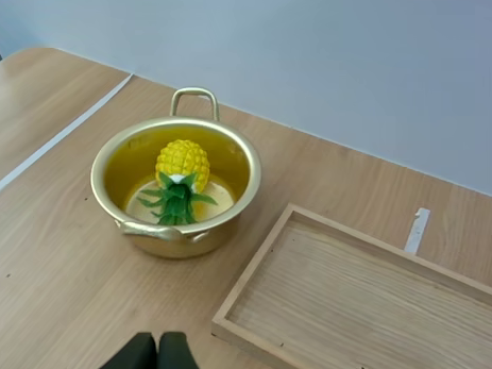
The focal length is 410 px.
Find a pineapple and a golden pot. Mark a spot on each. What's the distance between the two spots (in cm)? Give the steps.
Pineapple: pixel (183, 166), depth ~ 42.9 cm
Golden pot: pixel (123, 166), depth ~ 44.4 cm
Gap in the image plane ~ 6.5 cm
Depth gap = 44.4 - 42.9 = 1.5 cm
Total distance = sqrt(gap in the image plane**2 + depth gap**2) = sqrt(6.5**2 + 1.5**2) = 6.7 cm
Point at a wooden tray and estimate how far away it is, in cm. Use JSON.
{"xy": [413, 346], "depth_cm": 35.4}
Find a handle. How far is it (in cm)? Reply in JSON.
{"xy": [192, 90], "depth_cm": 45.2}
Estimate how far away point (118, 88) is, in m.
0.612
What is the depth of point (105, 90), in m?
0.609
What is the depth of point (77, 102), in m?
0.594
